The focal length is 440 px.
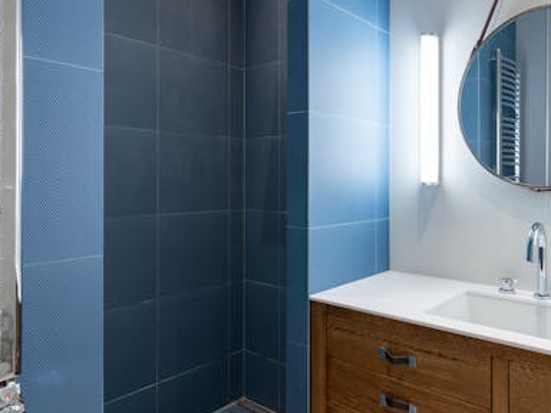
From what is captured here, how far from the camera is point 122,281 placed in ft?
7.05

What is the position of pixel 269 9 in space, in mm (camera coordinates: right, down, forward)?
(-15, -1075, 2369)

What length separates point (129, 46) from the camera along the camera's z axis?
6.97ft

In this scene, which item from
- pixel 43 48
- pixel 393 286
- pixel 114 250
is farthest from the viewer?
pixel 114 250

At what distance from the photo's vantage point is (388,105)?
1.85 m

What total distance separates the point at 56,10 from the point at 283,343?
1874mm

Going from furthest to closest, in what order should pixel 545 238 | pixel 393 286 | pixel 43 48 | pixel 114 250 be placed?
pixel 114 250 > pixel 393 286 > pixel 545 238 > pixel 43 48

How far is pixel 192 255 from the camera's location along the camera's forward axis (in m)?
2.38

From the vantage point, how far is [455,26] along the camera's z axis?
1.63 metres

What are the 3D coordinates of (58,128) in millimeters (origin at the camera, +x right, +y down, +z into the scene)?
(-440, -169, 1019)

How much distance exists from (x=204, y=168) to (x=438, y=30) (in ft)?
4.46

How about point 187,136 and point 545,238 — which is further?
point 187,136

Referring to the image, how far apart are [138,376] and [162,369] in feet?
0.40

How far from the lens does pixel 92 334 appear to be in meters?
1.10

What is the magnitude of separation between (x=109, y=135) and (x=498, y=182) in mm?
1666

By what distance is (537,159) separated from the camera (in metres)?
1.42

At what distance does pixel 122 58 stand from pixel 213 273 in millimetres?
1145

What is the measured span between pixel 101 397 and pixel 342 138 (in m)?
1.08

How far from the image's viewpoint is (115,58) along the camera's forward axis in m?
2.09

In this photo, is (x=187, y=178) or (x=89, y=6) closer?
(x=89, y=6)

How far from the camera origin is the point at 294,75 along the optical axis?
156cm

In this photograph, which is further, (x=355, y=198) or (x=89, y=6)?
(x=355, y=198)

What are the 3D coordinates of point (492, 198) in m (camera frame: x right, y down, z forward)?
(0.84, -0.03, 1.56)
